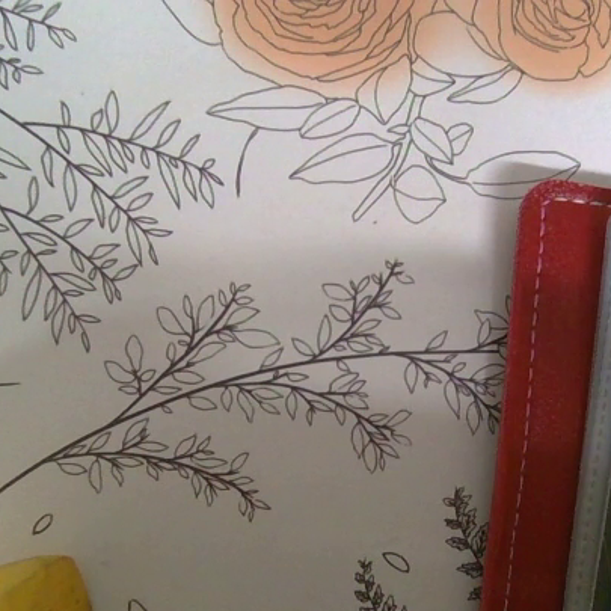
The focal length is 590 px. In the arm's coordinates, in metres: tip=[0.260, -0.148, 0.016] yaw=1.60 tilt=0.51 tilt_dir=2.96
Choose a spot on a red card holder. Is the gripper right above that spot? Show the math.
Red card holder: pixel (566, 214)
Where the gripper would land: (365, 568)
Error right in the picture ≈ 0.034 m
Error up in the picture ≈ 0.059 m
Picture right, in the arm's axes = (cos(yaw), sin(yaw)) = (cos(1.60), sin(1.60)) = (-0.029, 1.000)
Picture up, in the arm's axes = (-sin(yaw), cos(yaw)) = (-1.000, -0.029)
Move = error right × picture right + error up × picture up = 0.034 × (-0.029, 1.000) + 0.059 × (-1.000, -0.029) = (-0.060, 0.032) m
Target = tip + move = (0.260, -0.148) + (-0.060, 0.032) = (0.200, -0.116) m
Distance to move = √((-0.060)² + 0.032²) = 0.068 m
Lined up (within 0.02 m)? 0.068 ≥ 0.02, so no
